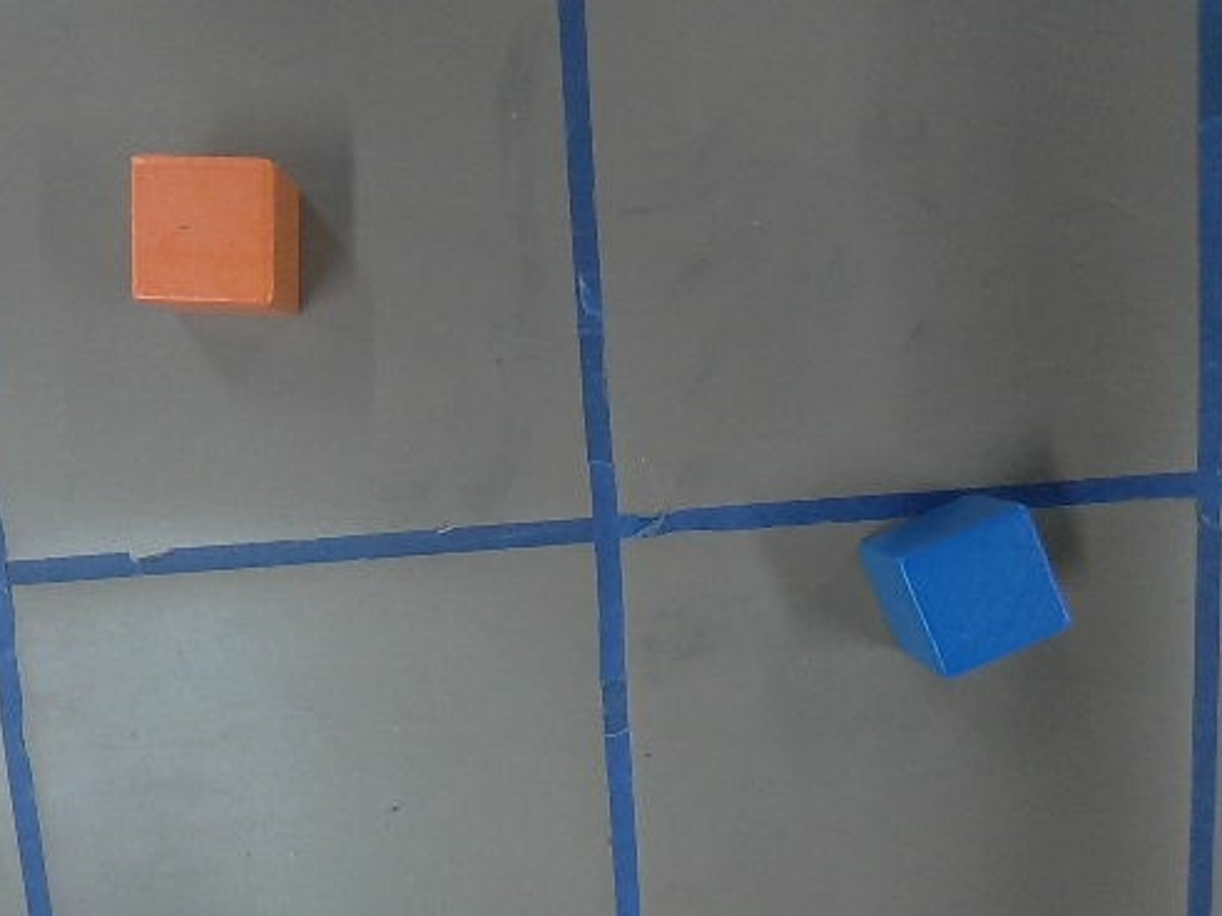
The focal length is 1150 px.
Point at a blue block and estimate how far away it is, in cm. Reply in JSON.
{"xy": [966, 586], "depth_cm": 40.9}
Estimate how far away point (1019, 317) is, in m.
0.444
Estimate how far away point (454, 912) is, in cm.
48.3
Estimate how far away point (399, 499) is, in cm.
45.8
